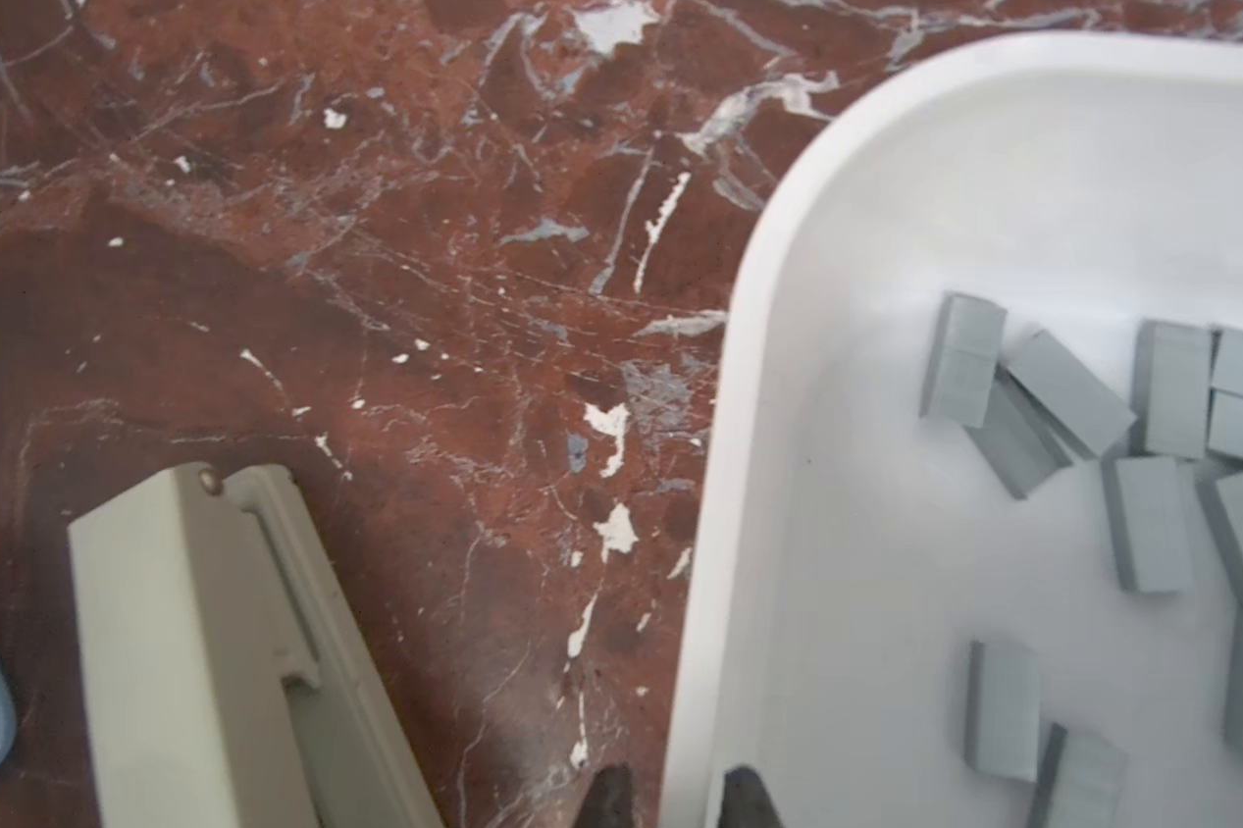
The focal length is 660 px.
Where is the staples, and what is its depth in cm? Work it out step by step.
Position in the image: (1146, 525)
Opposite edges: (1112, 526), (1187, 526)
Apparent size = 1187 - 1112 = 75 px
Physical size ≈ 1.5 cm
Depth = focal length · physical size / apparent size = 660 · 1.5 / 75 = 13.2 cm
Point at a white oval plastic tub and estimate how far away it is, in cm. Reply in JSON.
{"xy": [729, 437], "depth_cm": 9.3}
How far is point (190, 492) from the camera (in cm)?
13.4
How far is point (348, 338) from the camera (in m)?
0.17
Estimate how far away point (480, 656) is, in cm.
15.4
